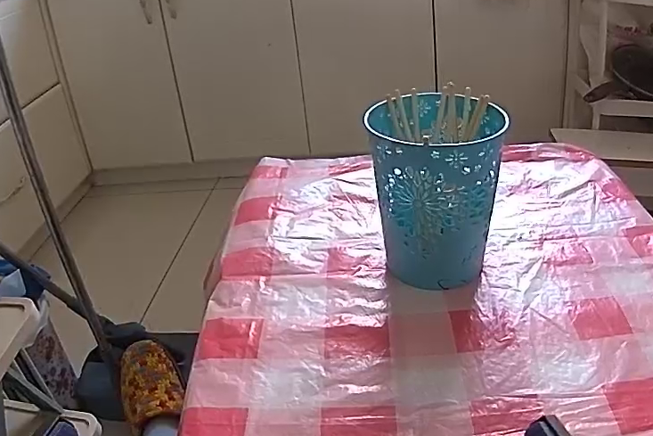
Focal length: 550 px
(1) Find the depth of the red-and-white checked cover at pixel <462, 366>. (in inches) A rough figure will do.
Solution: 17 in
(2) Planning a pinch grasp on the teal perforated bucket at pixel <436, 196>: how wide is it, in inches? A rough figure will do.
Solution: 4 in
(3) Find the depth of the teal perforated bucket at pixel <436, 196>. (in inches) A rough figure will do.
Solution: 18 in
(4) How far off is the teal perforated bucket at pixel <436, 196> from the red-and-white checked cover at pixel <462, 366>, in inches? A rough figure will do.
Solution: 6 in
